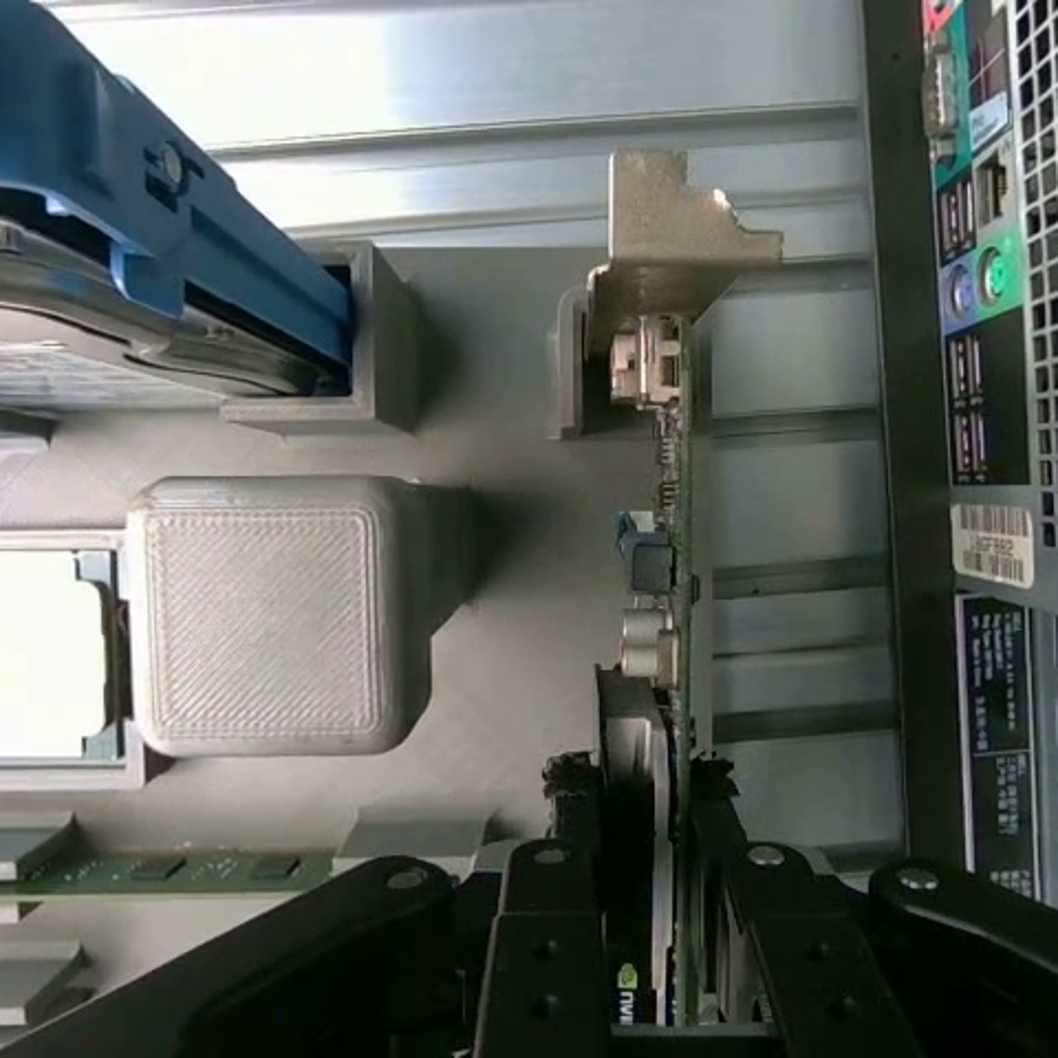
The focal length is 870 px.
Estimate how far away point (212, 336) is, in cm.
13.2
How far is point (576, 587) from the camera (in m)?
0.228
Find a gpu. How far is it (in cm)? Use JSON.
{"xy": [671, 578], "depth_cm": 15.6}
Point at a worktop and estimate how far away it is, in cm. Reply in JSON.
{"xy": [549, 111], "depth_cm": 22.5}
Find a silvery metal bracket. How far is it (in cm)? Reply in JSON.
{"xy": [662, 241], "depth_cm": 11.1}
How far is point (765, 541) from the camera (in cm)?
23.2
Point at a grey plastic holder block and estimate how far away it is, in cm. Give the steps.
Location: (267, 607)
Opposite edges: (289, 477), (293, 754)
Apparent span = sqrt((293 - 289)^2 + (754 - 477)^2) = 277 px
True span ≈ 2.8 cm
Depth = focal length * true span / apparent span = 870 * 2.8 / 277 = 8.8 cm
